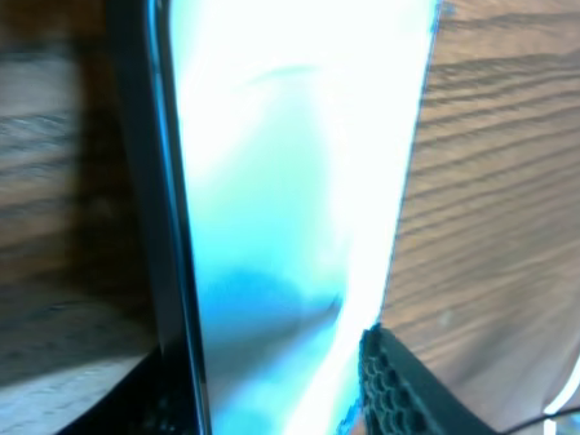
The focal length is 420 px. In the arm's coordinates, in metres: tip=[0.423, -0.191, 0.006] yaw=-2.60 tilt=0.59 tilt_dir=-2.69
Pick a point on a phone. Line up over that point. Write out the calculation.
Phone: pixel (273, 118)
Going straight down, the gripper lands at: (259, 341)
Gap right in the image ≈ 0.004 m
Gap up in the image ≈ 0.053 m
Image right, in the arm's axes = (cos(yaw), sin(yaw)) = (cos(-2.60), sin(-2.60)) = (-0.857, -0.516)
Image up, in the arm's axes = (-sin(yaw), cos(yaw)) = (0.516, -0.857)
Move = gap right · image right + gap up · image up = 0.004 · (-0.857, -0.516) + 0.053 · (0.516, -0.857) = (0.024, -0.047) m
New position = tip + move = (0.423, -0.191) + (0.024, -0.047) = (0.447, -0.238) m
Distance to move = √(0.024² + (-0.047)²) = 0.053 m
Lined up to begin with (within 0.02 m)? 0.053 ≥ 0.02, so no
